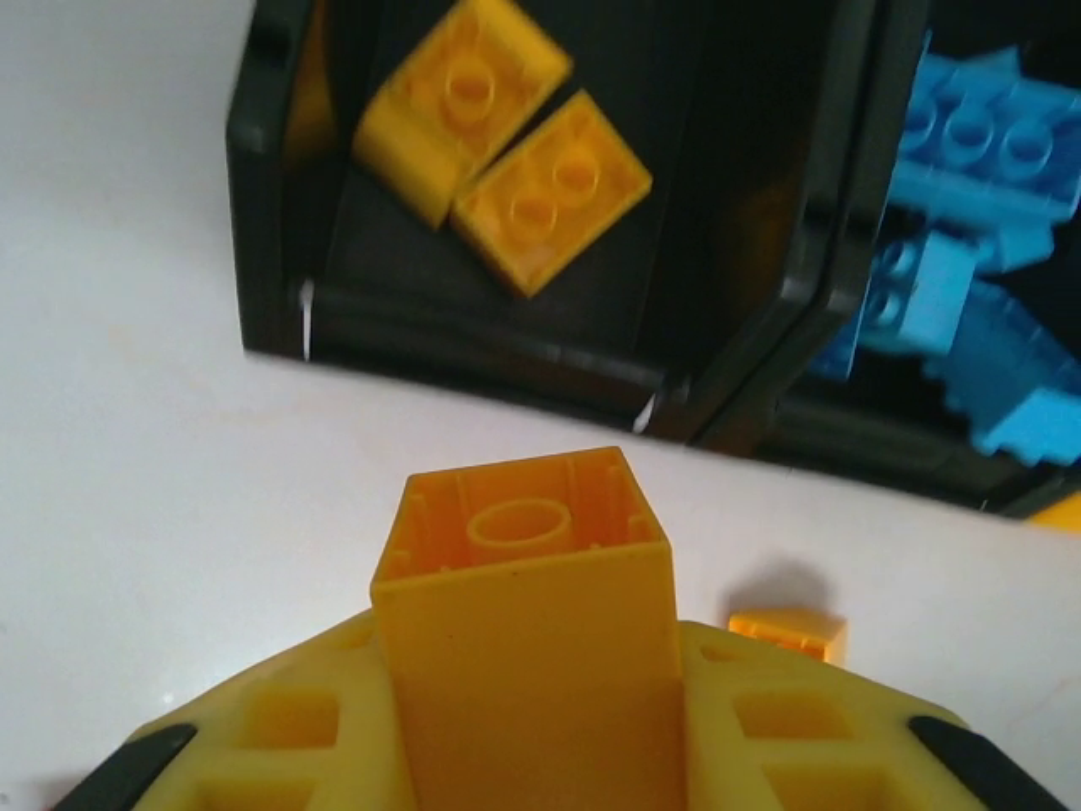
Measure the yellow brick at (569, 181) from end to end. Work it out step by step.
Actual size ~ 5.1 cm
Endpoints: (485, 255), (619, 138)
Size in pixels = sqrt((619 - 485)**2 + (255 - 138)**2) = 178 px
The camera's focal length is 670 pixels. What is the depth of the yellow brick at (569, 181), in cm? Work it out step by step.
Distance = focal length * actual size / size in pixels = 670 * 5.1 / 178 = 19.2 cm
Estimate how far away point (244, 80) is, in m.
0.116
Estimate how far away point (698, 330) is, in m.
0.172
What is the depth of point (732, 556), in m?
0.227
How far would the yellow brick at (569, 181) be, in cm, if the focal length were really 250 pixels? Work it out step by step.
Distance = focal length * actual size / size in pixels = 250 * 5.1 / 178 = 7.2 cm
